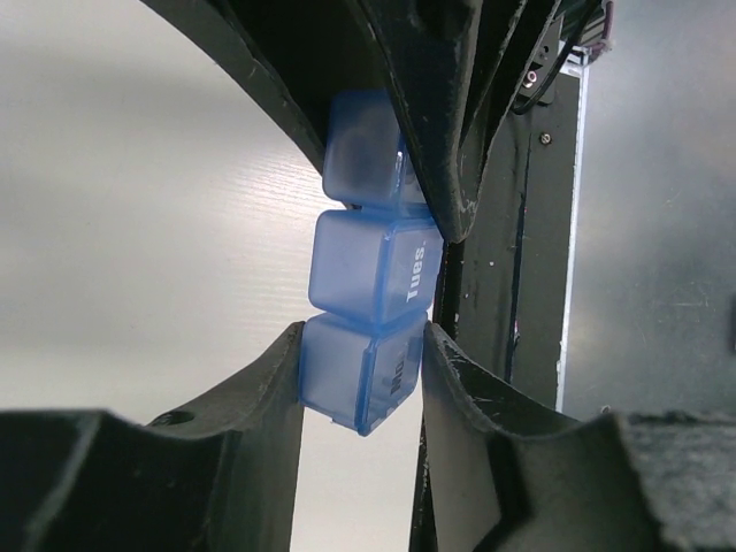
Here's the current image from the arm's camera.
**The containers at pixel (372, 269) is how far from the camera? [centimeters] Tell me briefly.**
10.7 centimeters, roughly.

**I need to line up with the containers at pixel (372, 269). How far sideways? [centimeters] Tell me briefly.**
I'd say 0.2 centimeters to the right.

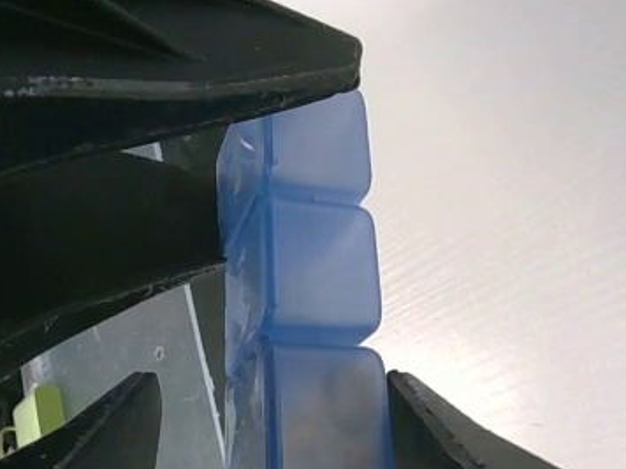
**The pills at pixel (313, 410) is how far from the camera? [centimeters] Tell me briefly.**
12.5 centimeters, roughly.

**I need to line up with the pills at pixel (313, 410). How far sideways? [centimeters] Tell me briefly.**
I'd say 0.8 centimeters to the right.

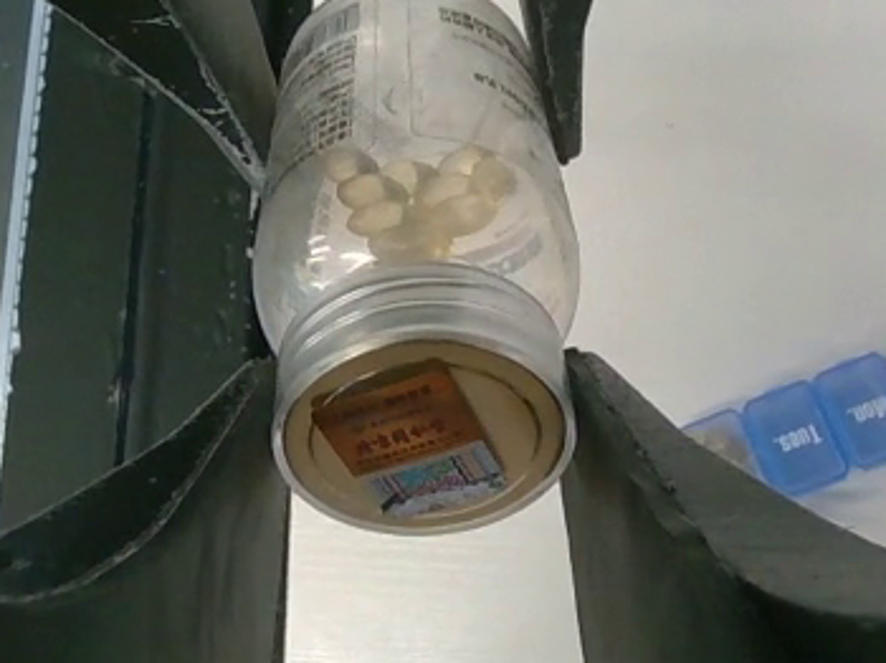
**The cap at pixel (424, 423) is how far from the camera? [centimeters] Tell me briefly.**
13.0 centimeters, roughly.

